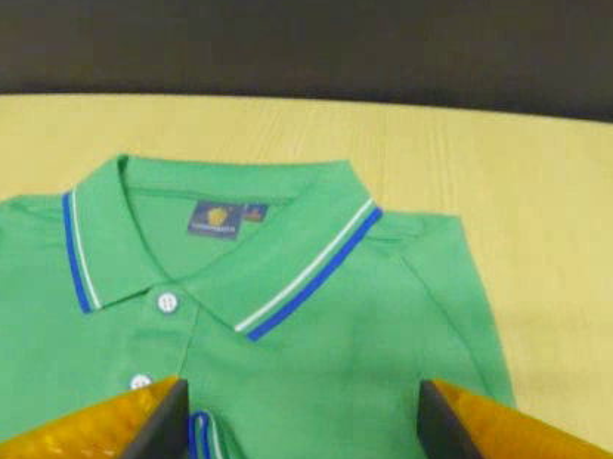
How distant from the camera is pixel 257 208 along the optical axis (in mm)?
256

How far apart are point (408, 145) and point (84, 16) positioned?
0.284 meters

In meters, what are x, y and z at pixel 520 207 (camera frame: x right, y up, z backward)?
(0.130, 0.013, -0.268)

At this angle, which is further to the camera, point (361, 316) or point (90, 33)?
point (90, 33)

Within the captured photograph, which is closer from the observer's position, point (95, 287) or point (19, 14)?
point (95, 287)

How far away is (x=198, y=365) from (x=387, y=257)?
0.109 meters

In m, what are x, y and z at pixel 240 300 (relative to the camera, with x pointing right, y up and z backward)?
(-0.030, -0.036, -0.209)

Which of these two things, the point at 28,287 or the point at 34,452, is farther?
the point at 28,287

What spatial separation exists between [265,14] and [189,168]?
0.478ft

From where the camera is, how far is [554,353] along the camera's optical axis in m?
0.192

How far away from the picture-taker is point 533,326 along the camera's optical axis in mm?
205

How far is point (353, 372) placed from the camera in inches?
7.23

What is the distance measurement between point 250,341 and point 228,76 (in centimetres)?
25.4

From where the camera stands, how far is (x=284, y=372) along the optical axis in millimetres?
184

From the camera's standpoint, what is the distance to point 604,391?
0.173 m

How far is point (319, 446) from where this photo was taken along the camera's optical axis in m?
0.160

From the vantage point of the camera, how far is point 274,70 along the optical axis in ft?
1.145

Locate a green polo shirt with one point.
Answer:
(306, 334)
